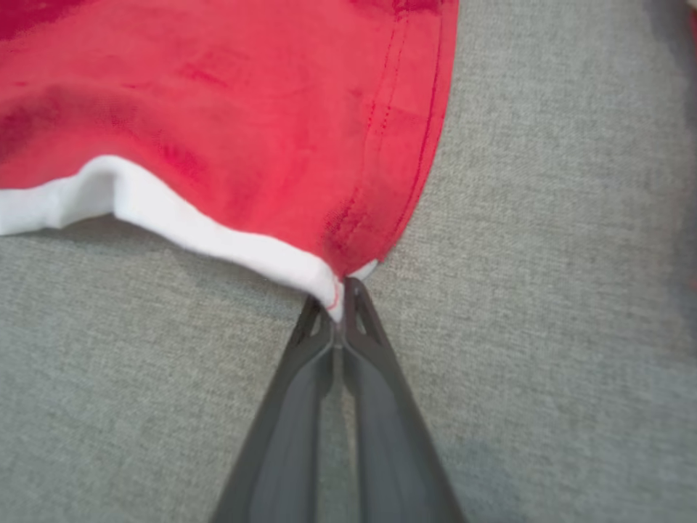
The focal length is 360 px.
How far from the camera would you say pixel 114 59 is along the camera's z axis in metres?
0.13

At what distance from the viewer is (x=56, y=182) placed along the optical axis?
11.3 cm

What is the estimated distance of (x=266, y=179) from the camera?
0.11 metres

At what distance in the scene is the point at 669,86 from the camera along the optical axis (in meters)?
0.11

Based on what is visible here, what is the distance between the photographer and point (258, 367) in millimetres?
93

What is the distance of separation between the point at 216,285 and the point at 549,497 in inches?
3.76

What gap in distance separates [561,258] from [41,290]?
0.504 ft

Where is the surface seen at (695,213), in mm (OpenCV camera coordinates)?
(92, -13, 98)

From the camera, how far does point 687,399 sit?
0.271 feet

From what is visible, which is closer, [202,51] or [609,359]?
[609,359]

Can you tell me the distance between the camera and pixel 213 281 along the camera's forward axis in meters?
0.10

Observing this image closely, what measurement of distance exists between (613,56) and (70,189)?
18.2cm

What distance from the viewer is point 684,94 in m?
0.11

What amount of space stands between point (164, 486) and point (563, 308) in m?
0.11

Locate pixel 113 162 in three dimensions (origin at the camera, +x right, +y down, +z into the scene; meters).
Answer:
(-0.073, -0.031, 0.107)

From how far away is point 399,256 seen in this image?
10.0cm

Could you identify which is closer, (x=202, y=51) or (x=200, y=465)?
(x=200, y=465)

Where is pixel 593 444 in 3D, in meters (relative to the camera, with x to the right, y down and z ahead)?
(0.054, 0.040, 0.082)

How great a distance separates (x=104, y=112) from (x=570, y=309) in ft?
0.50

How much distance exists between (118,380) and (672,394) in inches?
5.41
